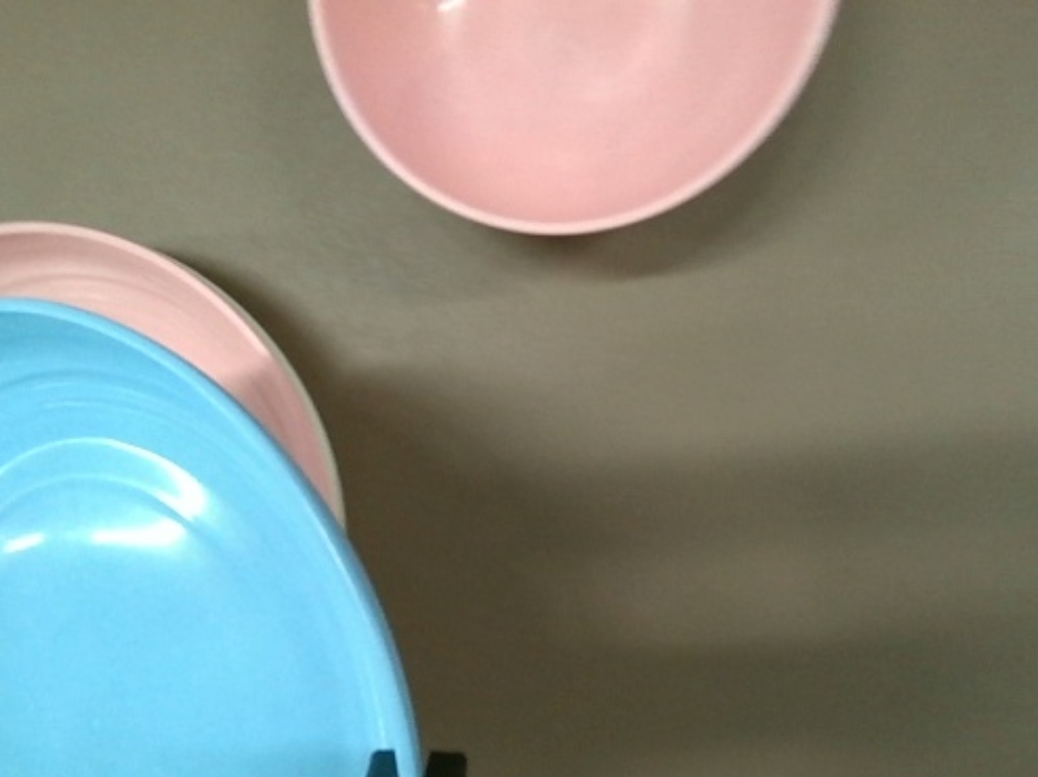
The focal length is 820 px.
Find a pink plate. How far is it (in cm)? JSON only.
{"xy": [547, 116], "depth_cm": 25.1}
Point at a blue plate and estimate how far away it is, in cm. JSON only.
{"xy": [95, 645], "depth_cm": 16.6}
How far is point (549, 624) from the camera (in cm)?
28.9
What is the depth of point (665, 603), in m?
0.282
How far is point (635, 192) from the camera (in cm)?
23.1
